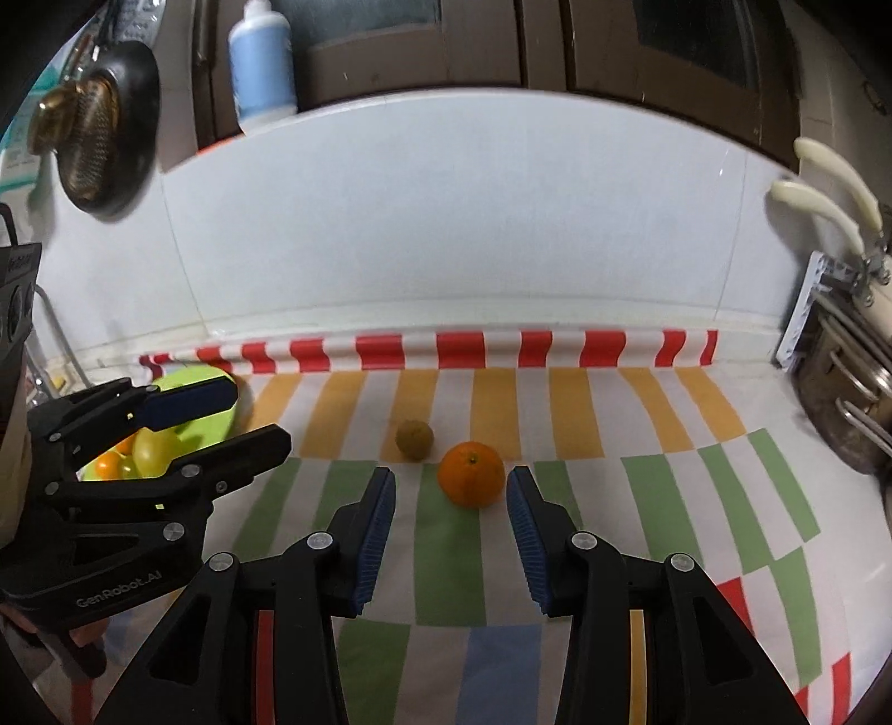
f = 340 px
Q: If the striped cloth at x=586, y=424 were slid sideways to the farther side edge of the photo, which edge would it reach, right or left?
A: left
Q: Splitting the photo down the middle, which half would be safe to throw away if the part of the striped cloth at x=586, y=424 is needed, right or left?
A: left
